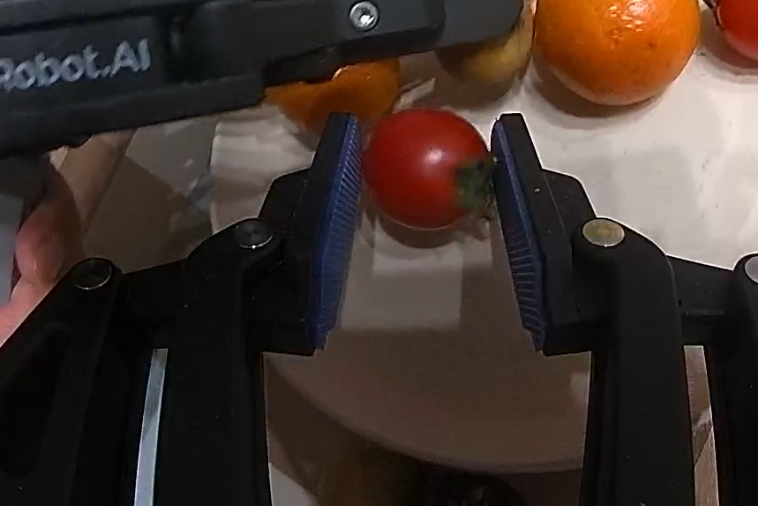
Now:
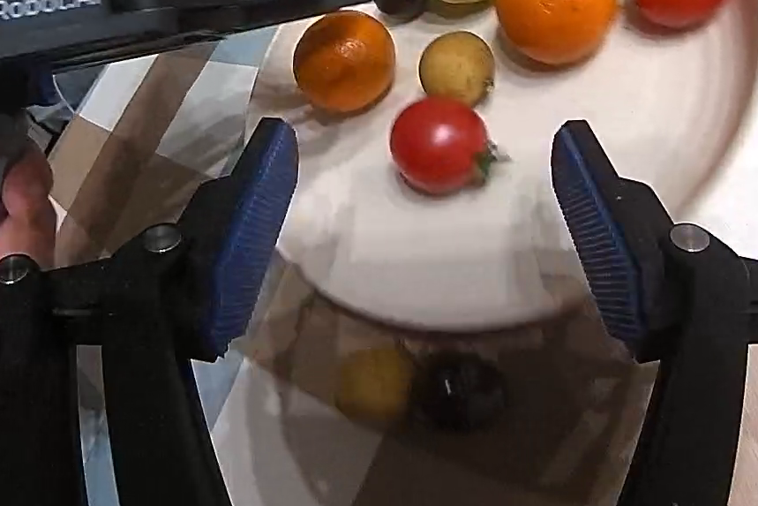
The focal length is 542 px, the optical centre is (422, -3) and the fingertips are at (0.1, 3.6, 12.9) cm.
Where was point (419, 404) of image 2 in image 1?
out of view
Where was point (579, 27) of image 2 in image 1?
[653, 63]
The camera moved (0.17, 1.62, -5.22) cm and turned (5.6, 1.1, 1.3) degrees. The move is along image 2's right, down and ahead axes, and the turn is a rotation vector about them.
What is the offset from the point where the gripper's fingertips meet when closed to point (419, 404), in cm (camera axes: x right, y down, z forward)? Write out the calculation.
Match in image 1: out of view, so can't triangulate
Depth ≈ 11.9 cm
Right of the camera ≈ -0.1 cm
Down from the camera ≈ 11.2 cm
Offset = (right, down, depth) − fingertips = (-0.1, 11.2, 11.9) − (0.1, 3.6, 12.9) = (-0.2, 7.6, -1.0) cm
Would the fingertips close on that exact spot? no
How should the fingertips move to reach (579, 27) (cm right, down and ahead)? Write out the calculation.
Match in image 1: (653, 63)
Lens distortion: large, but it has little effect on this depth
Corrected for the turn = (653, 63) rotated by (-5.6, -1.1, -1.3) degrees = (647, 112)
Disparity in y = 112 − 27 = 85 px
Pixels from centre = 112 − (-3) = 115 px
Depth = (focal length × move down − pixels from centre × move ahead) ÷ disparity = (542 × 1.62 − 115 × (-5.22)) ÷ 85 = (878.04 − (-600.3)) ÷ 85 = 1478.34 ÷ 85 = 17.4 cm
Right of the camera ≈ 5.2 cm
Down from the camera ≈ 1.0 cm
Offset = (right, down, depth) − fingertips = (5.2, 1.0, 17.4) − (0.1, 3.6, 12.9) = (5.1, -2.6, 4.5) cm
Would the fingertips close on that exact spot? no
